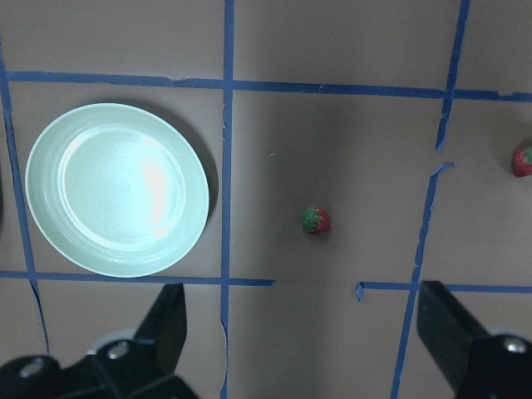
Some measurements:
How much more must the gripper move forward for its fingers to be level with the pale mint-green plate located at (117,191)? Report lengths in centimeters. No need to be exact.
approx. 28 cm
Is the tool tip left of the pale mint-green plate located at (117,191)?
no
